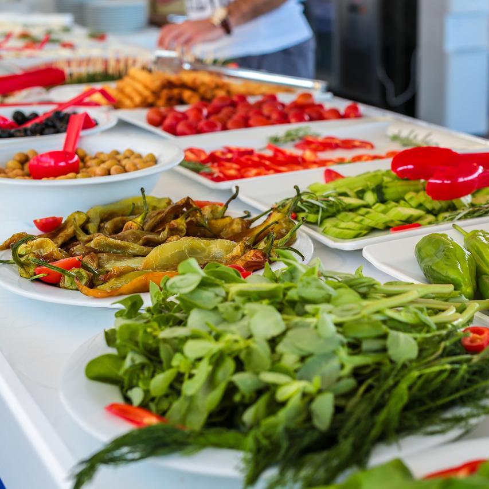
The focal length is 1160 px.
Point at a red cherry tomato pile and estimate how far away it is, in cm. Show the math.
Location: (243, 114)
Opposite edges: (148, 120), (358, 106)
Span in pixels = √((358 − 148)² + (120 − 106)²) = 210 px
Real span ≈ 26.4 cm
Depth = focal length × real span ÷ span in pixels = 1160 × 26.4 ÷ 210 = 145.8 cm
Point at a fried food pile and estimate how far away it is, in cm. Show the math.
Location: (178, 88)
Opposite edges: (93, 97), (287, 88)
Span in pixels = √((287 − 93)² + (97 − 88)²) = 194 px
Real span ≈ 26.4 cm
Depth = focal length × real span ÷ span in pixels = 1160 × 26.4 ÷ 194 = 157.9 cm
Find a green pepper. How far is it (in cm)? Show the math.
Location: (122, 209)
Opposite edges: (86, 222), (169, 198)
Span in pixels = √((169 − 86)² + (222 − 198)²) = 86 px
Real span ≈ 7.4 cm
Depth = focal length × real span ÷ span in pixels = 1160 × 7.4 ÷ 86 = 99.8 cm
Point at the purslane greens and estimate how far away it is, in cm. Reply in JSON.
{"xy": [295, 368], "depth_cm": 69.9}
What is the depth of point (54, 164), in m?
1.073
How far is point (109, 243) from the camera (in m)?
0.914
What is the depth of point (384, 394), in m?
0.699
